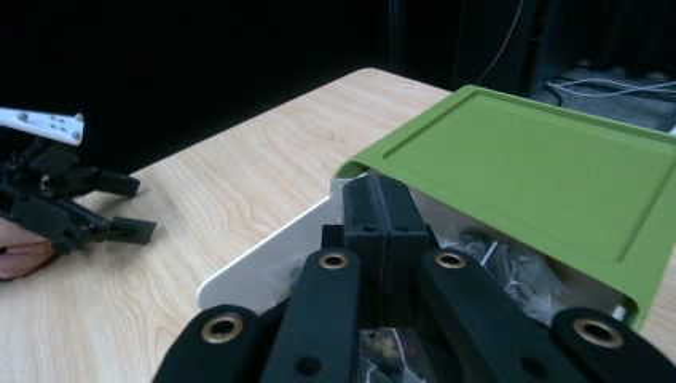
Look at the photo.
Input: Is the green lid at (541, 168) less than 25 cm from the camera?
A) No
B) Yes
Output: B) Yes
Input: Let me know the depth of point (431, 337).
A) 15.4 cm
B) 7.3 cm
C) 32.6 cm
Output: B) 7.3 cm
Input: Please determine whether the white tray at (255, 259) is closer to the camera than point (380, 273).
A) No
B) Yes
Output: A) No
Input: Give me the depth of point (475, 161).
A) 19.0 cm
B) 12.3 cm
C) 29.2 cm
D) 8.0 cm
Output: A) 19.0 cm
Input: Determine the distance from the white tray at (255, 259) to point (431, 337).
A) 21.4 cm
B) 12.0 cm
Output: B) 12.0 cm
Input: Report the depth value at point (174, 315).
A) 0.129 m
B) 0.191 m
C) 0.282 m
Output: C) 0.282 m
